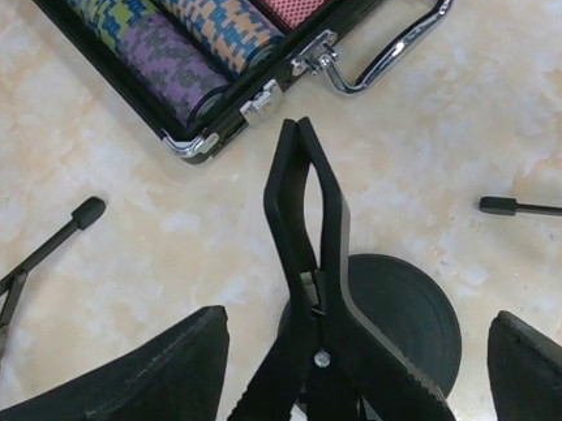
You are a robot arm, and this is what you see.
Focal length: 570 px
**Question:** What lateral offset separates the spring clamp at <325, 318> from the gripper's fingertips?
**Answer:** Left by 6 mm

